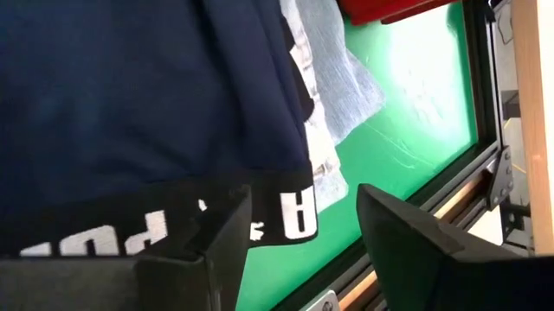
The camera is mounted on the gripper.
Prompt: what's the side-to-side gap from the fingers to the black frame rail at (x=448, y=186)
Response: 0.162m to the right

Prompt: Going 0.08m along the direction the fingers point: short of the black frame rail at (x=448, y=186) still?
Response: Yep

